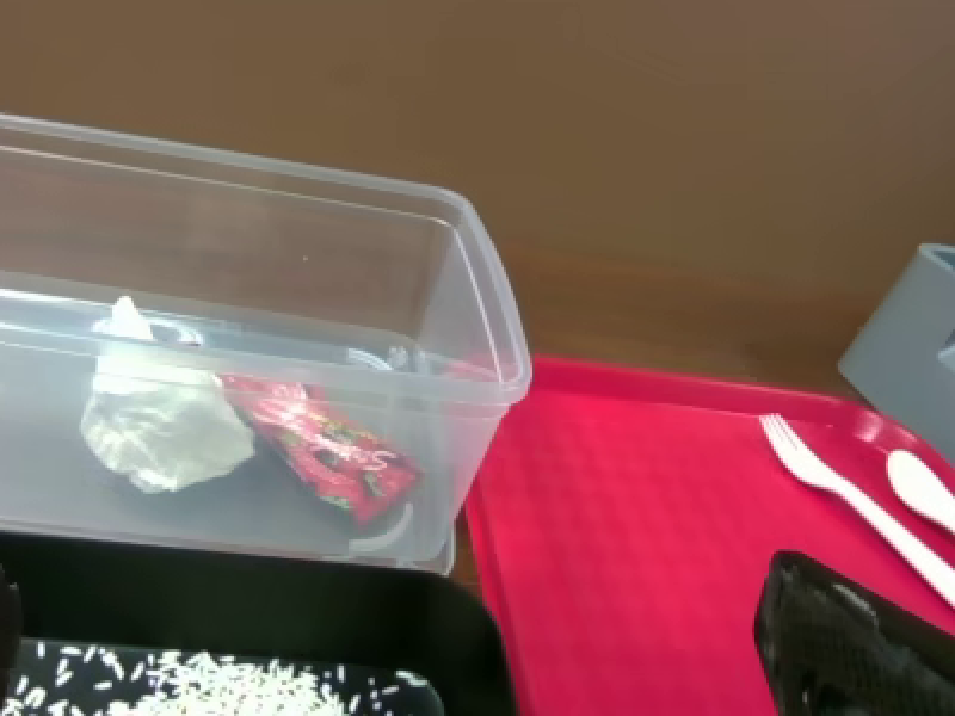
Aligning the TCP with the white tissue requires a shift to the left.
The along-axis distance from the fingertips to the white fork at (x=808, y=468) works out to 27.6 centimetres.
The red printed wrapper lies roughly 18.7 centimetres from the fingertips.
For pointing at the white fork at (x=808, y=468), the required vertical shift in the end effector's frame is down.
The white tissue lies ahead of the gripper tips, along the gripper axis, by 15.2 centimetres.
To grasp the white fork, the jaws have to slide right.
